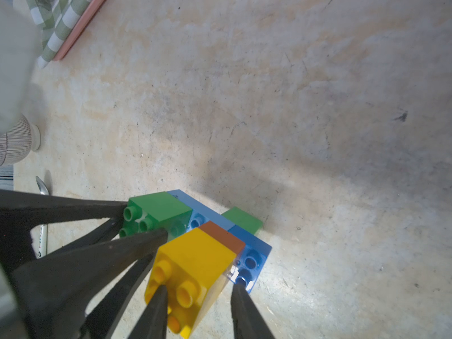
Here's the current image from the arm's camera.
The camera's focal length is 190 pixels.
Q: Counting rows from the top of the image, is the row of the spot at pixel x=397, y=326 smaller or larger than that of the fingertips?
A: The row number is larger for the spot at pixel x=397, y=326.
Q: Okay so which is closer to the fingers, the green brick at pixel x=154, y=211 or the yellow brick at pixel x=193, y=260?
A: It would be the yellow brick.
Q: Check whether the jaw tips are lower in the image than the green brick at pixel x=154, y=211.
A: Yes.
